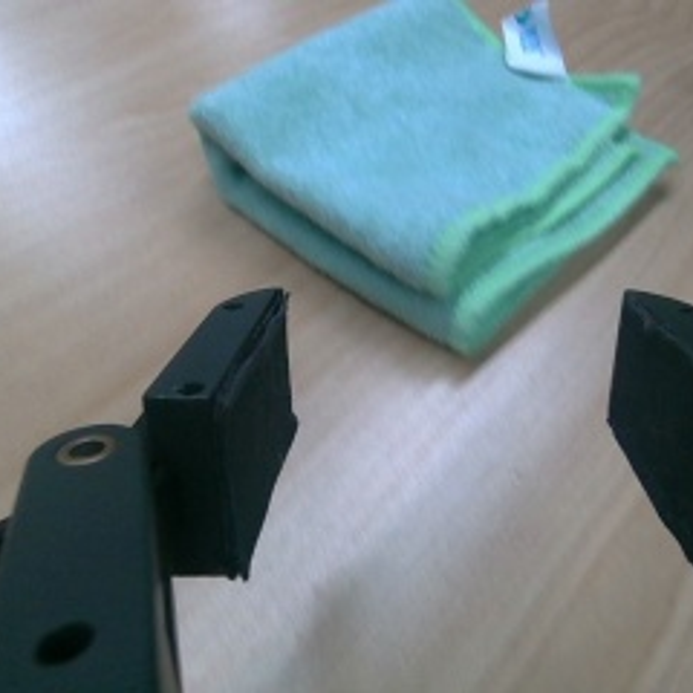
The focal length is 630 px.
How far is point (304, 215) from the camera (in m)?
0.180
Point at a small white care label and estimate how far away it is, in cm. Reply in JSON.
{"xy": [532, 50], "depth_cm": 23.8}
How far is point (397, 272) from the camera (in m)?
0.165
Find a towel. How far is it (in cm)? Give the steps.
Position in the image: (437, 168)
Edge pixels: (299, 45), (580, 248)
Apparent size = √((580 - 299)² + (248 - 45)²) = 347 px
True size ≈ 11.5 cm
Distance from the camera = focal length × true size / apparent size = 630 × 11.5 / 347 = 20.9 cm
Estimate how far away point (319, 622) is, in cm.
13.4
